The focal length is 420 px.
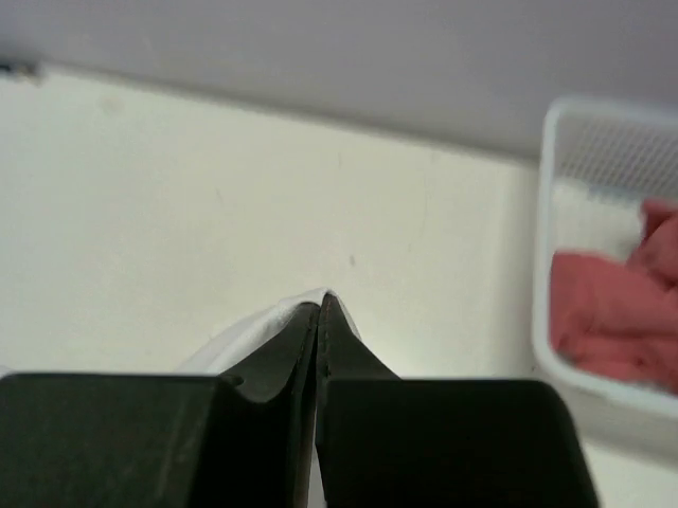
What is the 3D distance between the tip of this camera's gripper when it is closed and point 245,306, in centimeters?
37.1

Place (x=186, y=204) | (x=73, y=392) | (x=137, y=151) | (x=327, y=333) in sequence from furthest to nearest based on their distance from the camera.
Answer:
(x=137, y=151) → (x=186, y=204) → (x=327, y=333) → (x=73, y=392)

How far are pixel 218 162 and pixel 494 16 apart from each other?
0.410 m

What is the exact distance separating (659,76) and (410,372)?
1.384ft

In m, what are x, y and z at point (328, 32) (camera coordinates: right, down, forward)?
(-0.013, -0.282, 0.509)

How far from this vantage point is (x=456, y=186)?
23.39 inches

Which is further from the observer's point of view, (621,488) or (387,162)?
(387,162)

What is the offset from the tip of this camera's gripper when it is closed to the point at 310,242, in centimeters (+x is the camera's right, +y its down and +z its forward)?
(-3.1, -4.0, 39.9)

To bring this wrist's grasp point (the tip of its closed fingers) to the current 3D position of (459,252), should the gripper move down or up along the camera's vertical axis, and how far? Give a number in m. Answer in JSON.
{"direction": "up", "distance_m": 0.027}

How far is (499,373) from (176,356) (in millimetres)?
364

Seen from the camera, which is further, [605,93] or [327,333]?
[605,93]

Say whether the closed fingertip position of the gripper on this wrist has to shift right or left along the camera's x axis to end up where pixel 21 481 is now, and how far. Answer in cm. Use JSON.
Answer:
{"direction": "left", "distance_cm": 1.6}

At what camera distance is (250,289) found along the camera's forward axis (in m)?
0.514

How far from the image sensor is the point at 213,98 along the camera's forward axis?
0.657 metres

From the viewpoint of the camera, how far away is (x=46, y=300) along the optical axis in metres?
0.510

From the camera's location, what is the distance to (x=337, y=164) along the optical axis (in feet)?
2.030

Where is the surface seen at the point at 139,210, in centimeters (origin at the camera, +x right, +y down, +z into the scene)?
(-28.1, -7.1, 58.0)

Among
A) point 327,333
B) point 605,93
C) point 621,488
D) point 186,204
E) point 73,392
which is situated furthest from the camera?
point 186,204

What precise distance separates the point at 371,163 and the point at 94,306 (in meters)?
0.417

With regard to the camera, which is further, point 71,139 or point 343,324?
point 71,139

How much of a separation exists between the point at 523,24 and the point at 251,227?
398 mm

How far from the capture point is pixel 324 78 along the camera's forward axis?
0.569 meters

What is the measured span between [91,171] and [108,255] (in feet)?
0.535

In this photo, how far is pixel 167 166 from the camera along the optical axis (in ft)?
2.036

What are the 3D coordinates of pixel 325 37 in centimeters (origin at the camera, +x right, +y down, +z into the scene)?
(-1.7, -27.9, 51.5)

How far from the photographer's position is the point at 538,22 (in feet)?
1.427

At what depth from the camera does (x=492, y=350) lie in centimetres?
47.0
